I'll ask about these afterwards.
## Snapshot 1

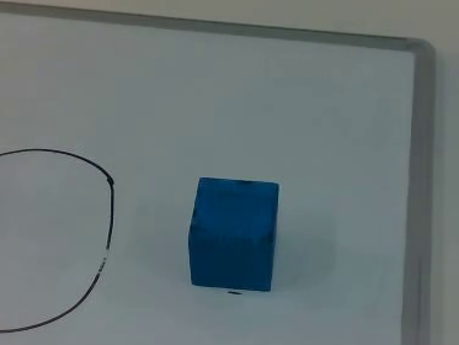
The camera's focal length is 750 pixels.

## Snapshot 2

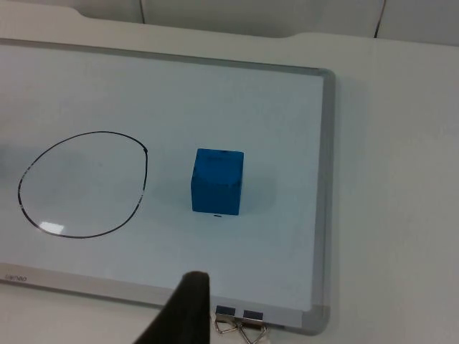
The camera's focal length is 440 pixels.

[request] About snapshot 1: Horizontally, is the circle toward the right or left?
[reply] Left
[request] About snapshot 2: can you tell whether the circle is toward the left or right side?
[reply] Left
